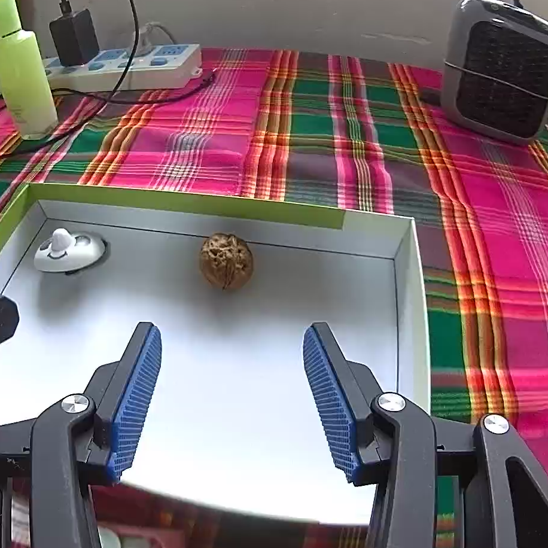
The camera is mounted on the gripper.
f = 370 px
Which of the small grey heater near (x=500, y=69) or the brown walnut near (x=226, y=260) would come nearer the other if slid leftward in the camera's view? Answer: The small grey heater
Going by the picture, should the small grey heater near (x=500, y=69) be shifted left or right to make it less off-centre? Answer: Left
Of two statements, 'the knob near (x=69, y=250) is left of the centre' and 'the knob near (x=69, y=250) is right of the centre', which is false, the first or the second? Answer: The second
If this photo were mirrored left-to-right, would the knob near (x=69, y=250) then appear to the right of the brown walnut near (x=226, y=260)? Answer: Yes
